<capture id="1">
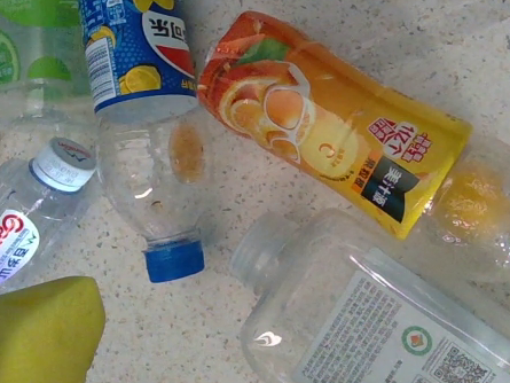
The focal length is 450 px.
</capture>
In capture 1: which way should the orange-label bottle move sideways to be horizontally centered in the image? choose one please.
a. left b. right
a
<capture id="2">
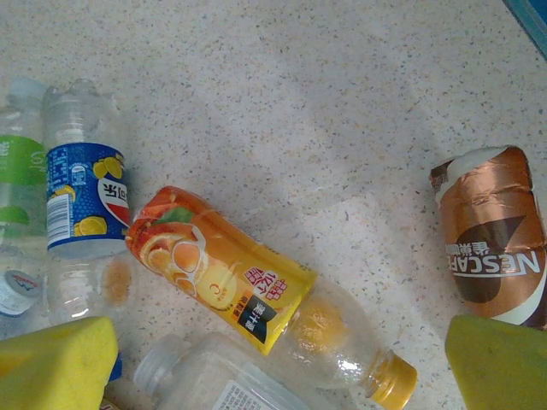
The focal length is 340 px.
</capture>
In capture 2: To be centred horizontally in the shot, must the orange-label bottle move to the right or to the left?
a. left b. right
b
